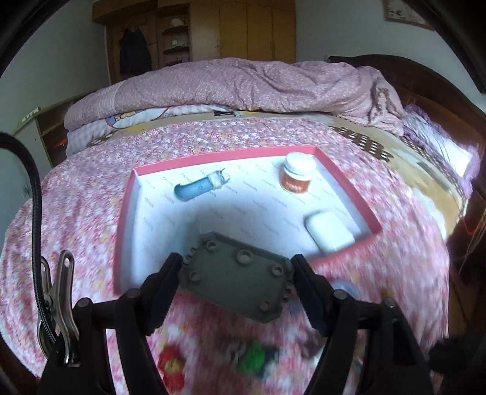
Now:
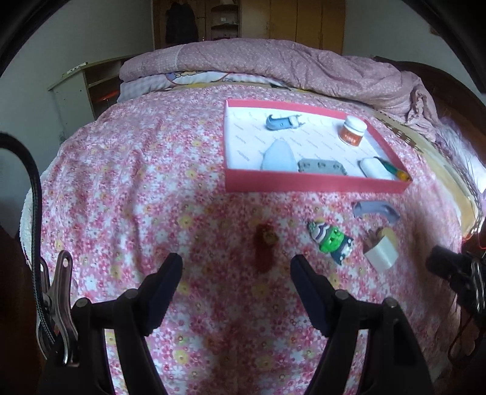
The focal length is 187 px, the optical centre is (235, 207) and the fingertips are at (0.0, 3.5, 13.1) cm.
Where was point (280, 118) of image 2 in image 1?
[198, 178]
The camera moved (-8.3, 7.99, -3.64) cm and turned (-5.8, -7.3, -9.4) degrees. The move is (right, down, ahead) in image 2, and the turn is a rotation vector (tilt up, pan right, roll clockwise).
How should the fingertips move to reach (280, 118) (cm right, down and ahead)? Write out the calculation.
Same point in image 1: (198, 178)
Lens distortion: too large to triangulate
Estimated depth ≈ 29.0 cm
Right of the camera ≈ 7.8 cm
Down from the camera ≈ -15.6 cm
Offset = (right, down, depth) - fingertips = (7.8, -15.6, 29.0) - (0.0, 3.5, 13.1) = (7.8, -19.1, 15.9) cm
Between the fingers? no
